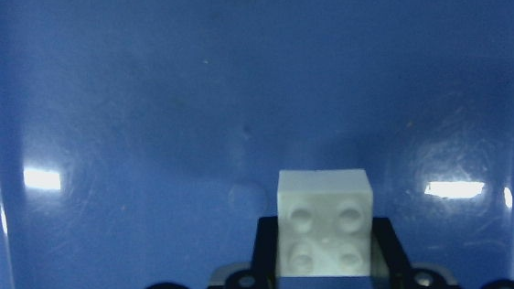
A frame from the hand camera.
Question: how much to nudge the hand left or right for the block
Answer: Left by 0.3cm

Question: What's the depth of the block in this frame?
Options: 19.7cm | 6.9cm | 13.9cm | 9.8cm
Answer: 13.9cm

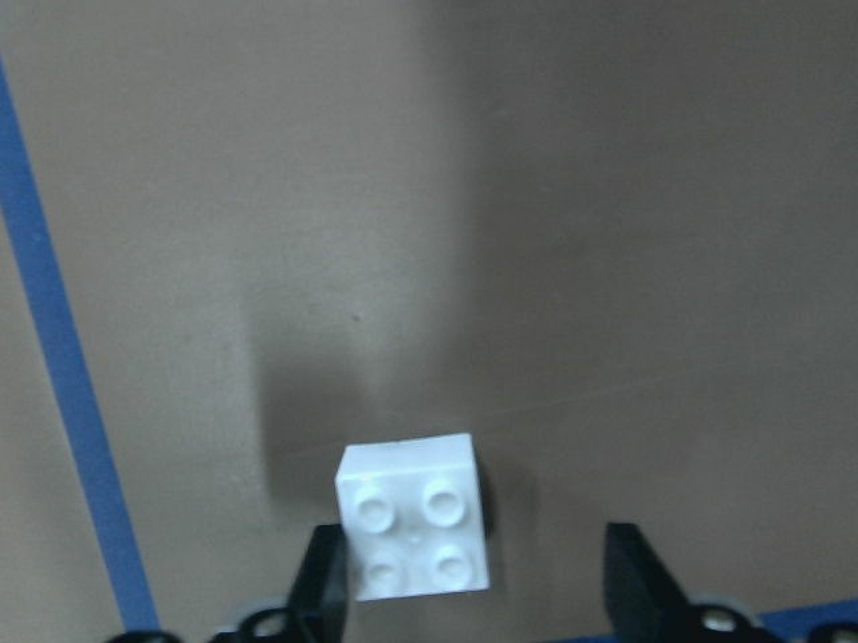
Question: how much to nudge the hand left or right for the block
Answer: Left by 1.8cm

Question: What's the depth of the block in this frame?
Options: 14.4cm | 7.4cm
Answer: 14.4cm

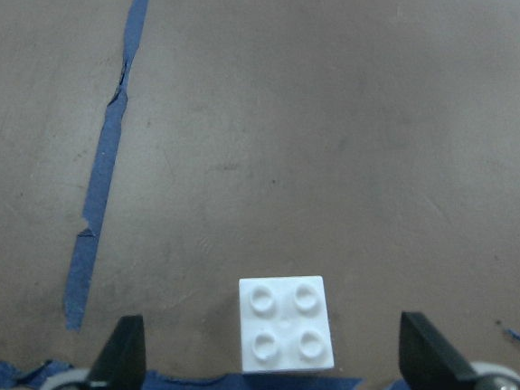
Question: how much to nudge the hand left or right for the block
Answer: Right by 0.5cm

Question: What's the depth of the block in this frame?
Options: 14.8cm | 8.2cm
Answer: 14.8cm

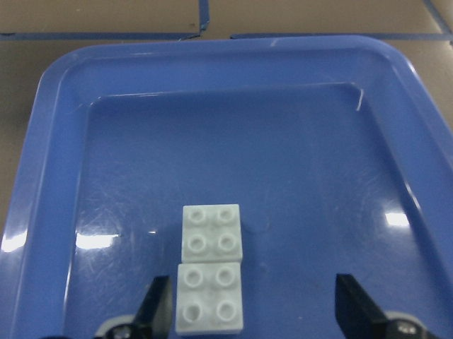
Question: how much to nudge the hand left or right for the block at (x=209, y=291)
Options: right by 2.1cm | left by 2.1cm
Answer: left by 2.1cm

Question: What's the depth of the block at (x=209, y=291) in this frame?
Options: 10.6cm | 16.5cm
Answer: 16.5cm

